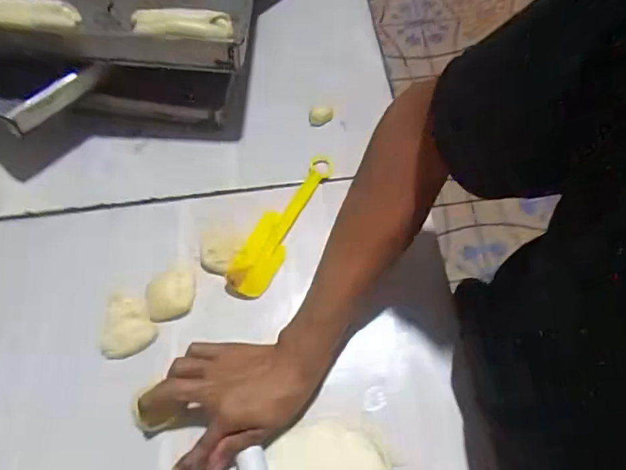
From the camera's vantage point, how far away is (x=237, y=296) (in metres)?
0.54

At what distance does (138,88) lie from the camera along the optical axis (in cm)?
57.6

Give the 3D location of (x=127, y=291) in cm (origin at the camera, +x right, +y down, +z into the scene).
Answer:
(-24.3, 7.4, 67.2)

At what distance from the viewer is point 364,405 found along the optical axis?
1.648 ft

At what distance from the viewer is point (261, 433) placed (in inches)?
17.97

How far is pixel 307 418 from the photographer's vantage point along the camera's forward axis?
0.50 meters

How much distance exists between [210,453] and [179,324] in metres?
0.14

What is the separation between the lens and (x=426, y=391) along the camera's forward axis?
502 mm

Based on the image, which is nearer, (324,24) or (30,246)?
(30,246)

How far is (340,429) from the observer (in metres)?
0.49

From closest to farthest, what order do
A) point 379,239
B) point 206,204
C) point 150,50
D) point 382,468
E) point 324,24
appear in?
point 379,239
point 382,468
point 150,50
point 206,204
point 324,24

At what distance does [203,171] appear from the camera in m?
0.63

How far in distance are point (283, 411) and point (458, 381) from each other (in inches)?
7.02

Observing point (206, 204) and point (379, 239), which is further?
point (206, 204)

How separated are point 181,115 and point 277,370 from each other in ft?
1.09

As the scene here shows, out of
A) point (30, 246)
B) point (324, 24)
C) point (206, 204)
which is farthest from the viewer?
point (324, 24)

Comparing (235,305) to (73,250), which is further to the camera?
(73,250)

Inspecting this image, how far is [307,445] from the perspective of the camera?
1.588 feet

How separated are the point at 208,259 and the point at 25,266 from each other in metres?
0.29

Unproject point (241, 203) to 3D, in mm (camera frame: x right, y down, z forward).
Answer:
(-84, -37, 597)

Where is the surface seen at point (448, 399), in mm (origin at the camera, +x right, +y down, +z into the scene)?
(132, 161, 497)

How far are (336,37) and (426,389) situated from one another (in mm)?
616

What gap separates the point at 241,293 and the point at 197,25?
0.29 meters
